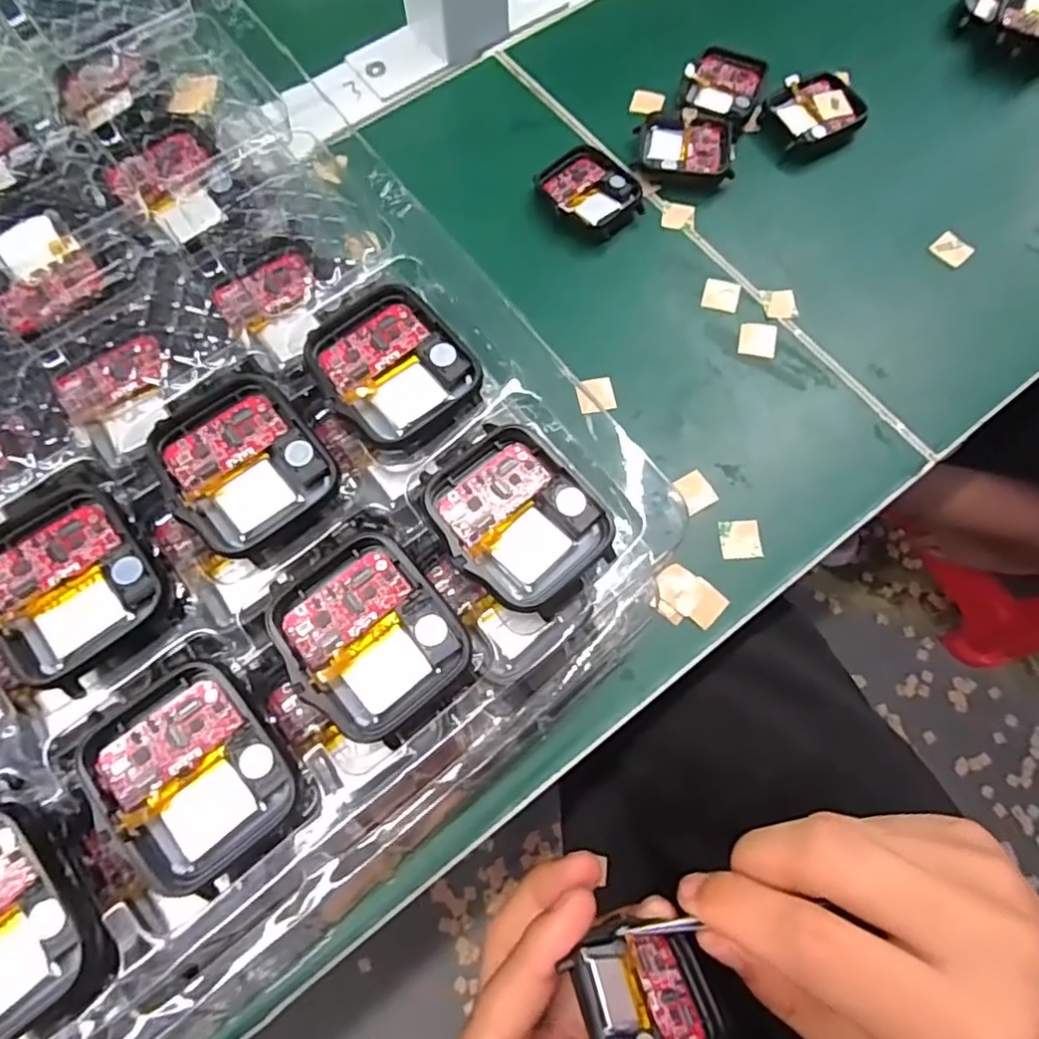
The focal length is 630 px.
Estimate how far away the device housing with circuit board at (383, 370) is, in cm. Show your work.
Endpoints: (339, 310), (443, 432)
Physical size: about 4.5 cm
Size in the image = sqrt((443 - 339)^2 + (432 - 310)^2) = 160 px
Distance from the camera = focal length * physical size / size in the image = 630 * 4.5 / 160 = 17.7 cm
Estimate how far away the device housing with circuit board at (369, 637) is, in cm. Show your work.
Endpoints: (302, 579), (421, 725)
Physical size: about 4.5 cm
Size in the image = sqrt((421 - 302)^2 + (725 - 579)^2) = 188 px
Distance from the camera = focal length * physical size / size in the image = 630 * 4.5 / 188 = 15.1 cm
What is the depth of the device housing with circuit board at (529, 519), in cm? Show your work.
Endpoints: (460, 456), (574, 586)
Physical size: about 4.5 cm
Size in the image = sqrt((574 - 460)^2 + (586 - 456)^2) = 173 px
Distance from the camera = focal length * physical size / size in the image = 630 * 4.5 / 173 = 16.4 cm
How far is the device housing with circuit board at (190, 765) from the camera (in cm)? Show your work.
Endpoints: (130, 702), (246, 856)
Physical size: about 4.5 cm
Size in the image = sqrt((246 - 130)^2 + (856 - 702)^2) = 193 px
Distance from the camera = focal length * physical size / size in the image = 630 * 4.5 / 193 = 14.7 cm
